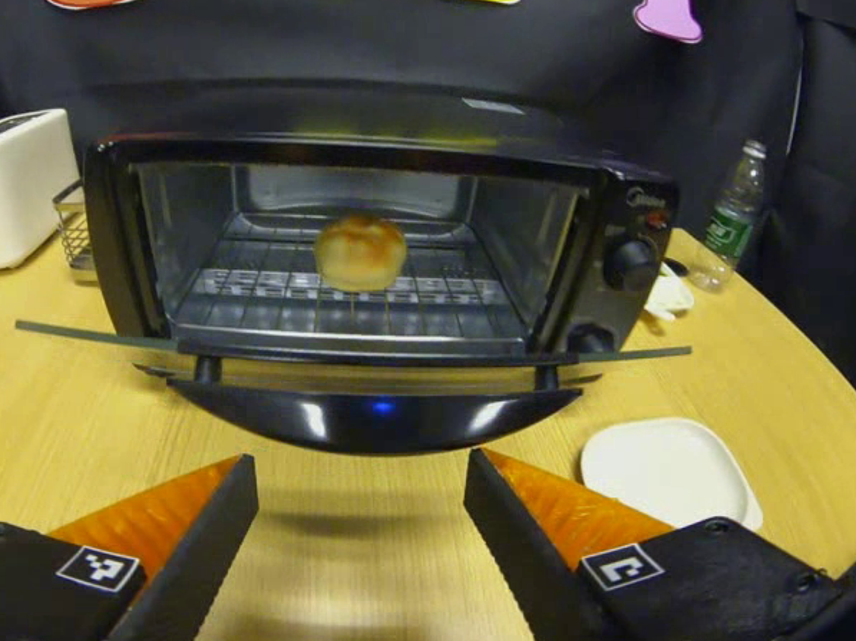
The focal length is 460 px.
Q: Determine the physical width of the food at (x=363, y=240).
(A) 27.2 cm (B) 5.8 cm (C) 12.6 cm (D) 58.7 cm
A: (B)
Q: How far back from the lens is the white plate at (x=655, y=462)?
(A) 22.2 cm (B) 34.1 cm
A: (A)
